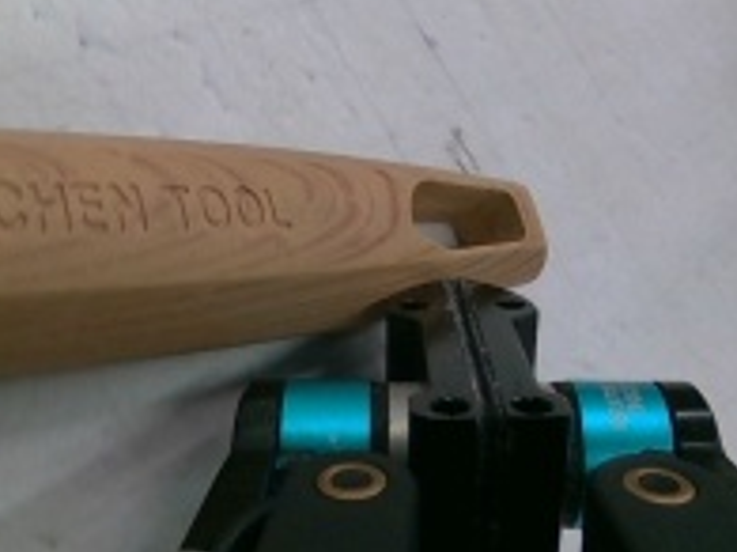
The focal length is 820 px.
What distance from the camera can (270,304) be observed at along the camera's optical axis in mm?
80

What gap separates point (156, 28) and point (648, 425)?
78 mm

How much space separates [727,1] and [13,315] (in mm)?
212

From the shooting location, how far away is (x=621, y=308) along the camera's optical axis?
145 millimetres

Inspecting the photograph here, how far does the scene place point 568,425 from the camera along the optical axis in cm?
7.2

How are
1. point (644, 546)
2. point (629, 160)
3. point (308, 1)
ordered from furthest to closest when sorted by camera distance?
1. point (629, 160)
2. point (308, 1)
3. point (644, 546)

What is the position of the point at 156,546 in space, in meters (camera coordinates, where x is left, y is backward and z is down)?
(0.022, -0.085, 0.028)

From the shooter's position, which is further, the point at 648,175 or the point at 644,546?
the point at 648,175

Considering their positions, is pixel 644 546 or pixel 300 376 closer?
pixel 644 546

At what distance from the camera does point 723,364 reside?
0.16 m

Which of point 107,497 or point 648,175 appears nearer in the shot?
point 107,497

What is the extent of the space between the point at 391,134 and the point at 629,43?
80 millimetres

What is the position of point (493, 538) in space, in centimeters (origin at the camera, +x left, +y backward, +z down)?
(-1.1, -7.4, 2.4)

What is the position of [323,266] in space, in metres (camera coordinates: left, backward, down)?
(0.004, -0.081, -0.001)

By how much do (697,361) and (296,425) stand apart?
0.10 metres

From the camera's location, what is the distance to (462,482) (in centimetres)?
7.2

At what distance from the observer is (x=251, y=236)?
7.7cm

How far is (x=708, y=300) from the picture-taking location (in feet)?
0.53

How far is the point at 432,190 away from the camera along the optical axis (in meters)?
0.10

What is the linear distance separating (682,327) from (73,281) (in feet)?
0.40

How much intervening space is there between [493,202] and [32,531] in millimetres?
65

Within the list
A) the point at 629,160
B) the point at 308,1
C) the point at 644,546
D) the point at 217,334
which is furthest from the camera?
the point at 629,160

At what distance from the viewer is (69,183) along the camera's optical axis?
0.07 meters
